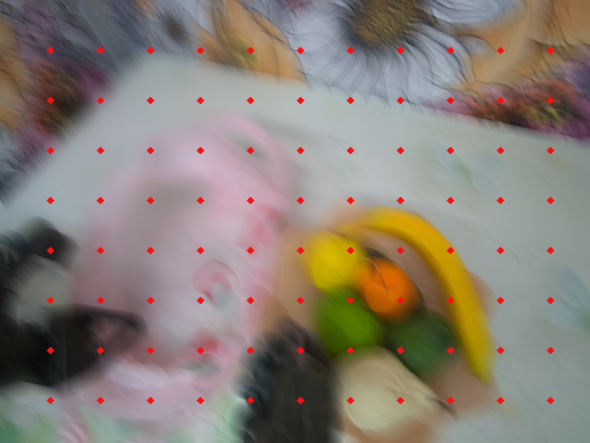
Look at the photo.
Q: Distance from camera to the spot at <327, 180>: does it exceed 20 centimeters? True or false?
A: true
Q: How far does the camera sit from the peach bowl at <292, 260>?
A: 31.7 centimeters
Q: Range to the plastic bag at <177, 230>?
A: 40.6 centimeters
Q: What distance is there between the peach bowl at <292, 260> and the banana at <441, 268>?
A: 17.0 centimeters
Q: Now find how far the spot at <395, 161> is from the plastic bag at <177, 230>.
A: 38.4 centimeters
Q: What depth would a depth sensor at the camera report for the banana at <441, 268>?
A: 26.4 centimeters
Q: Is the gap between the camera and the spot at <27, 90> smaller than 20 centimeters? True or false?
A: false
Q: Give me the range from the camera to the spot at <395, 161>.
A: 43.5 centimeters
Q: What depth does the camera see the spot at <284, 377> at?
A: 8.0 centimeters
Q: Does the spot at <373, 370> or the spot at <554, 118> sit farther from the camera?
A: the spot at <554, 118>
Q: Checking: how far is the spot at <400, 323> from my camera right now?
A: 26.6 centimeters
